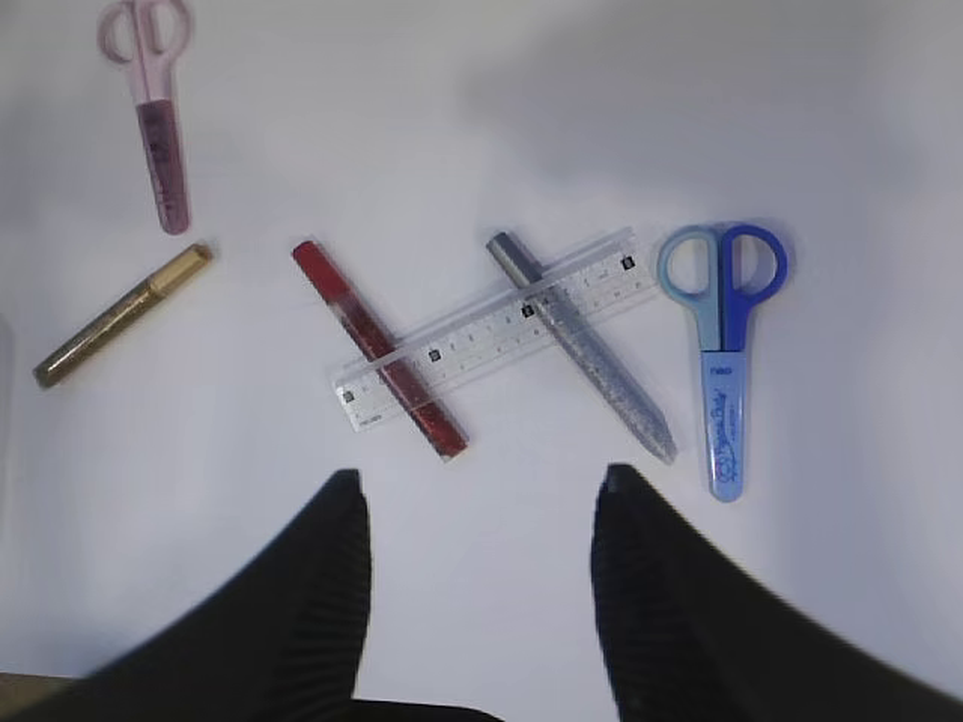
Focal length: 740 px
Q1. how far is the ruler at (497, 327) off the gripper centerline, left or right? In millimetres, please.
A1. right 13

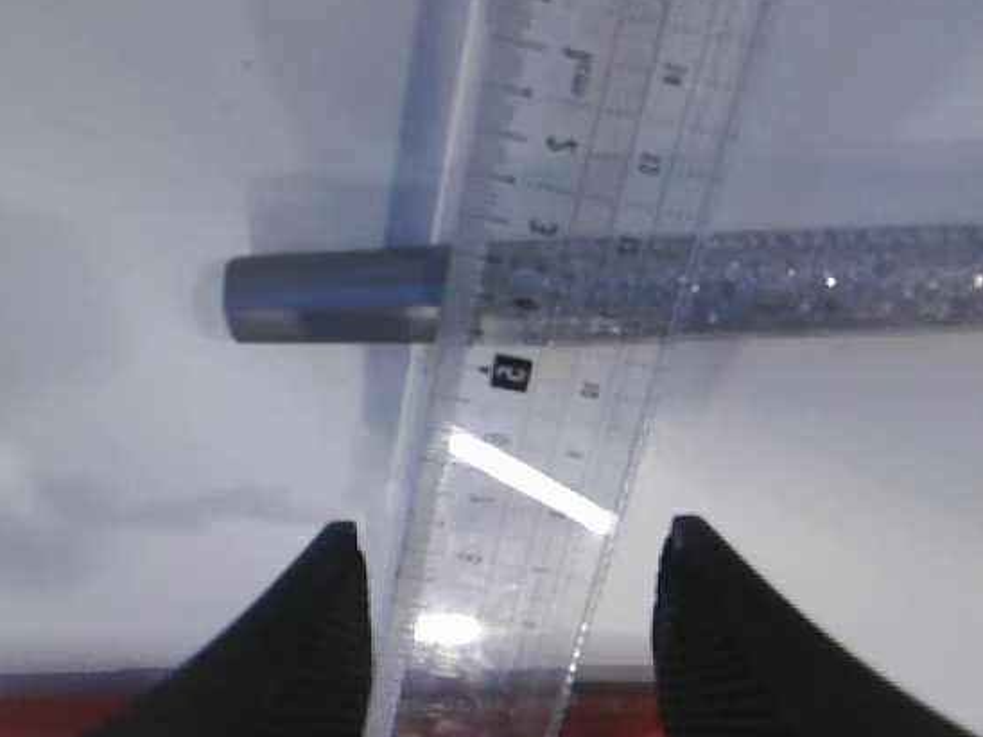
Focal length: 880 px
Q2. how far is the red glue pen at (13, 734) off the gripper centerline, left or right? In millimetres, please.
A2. left 84

